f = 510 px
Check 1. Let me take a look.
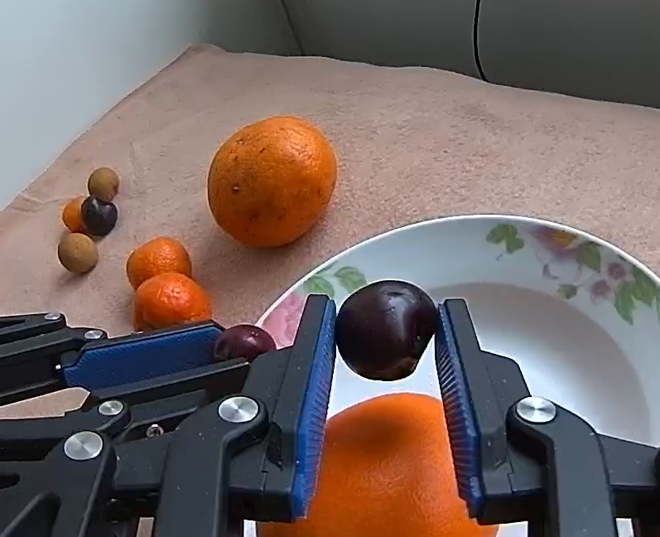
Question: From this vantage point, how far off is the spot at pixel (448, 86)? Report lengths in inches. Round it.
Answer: 12 in.

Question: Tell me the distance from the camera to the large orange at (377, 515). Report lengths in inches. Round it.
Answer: 4 in.

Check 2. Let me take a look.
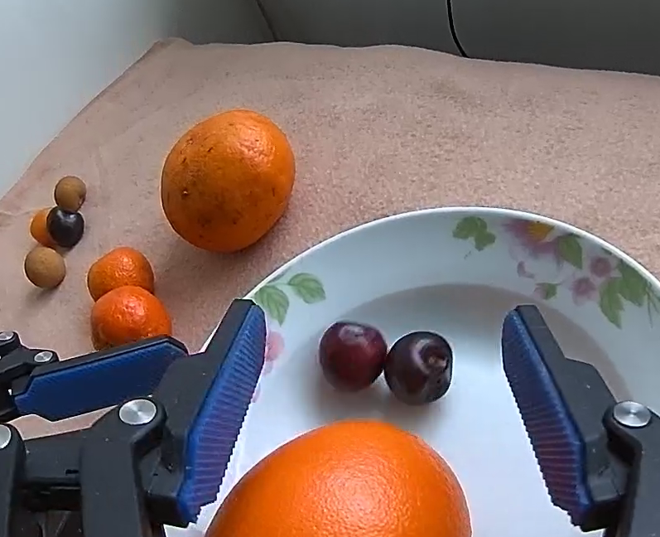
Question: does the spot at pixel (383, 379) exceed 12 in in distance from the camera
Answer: No.

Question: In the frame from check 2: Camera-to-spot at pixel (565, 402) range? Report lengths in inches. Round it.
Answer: 3 in.

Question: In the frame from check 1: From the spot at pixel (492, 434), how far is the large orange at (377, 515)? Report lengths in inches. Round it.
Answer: 2 in.

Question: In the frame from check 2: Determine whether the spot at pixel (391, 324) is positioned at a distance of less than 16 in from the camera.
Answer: Yes.

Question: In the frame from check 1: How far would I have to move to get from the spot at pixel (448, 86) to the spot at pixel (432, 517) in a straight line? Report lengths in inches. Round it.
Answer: 11 in.

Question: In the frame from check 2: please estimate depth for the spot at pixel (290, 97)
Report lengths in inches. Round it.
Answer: 12 in.

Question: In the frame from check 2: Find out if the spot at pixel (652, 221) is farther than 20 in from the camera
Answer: No.

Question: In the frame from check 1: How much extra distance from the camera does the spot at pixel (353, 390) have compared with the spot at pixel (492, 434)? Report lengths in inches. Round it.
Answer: 5 in.

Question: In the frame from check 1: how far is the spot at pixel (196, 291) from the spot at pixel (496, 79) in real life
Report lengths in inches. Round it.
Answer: 14 in.

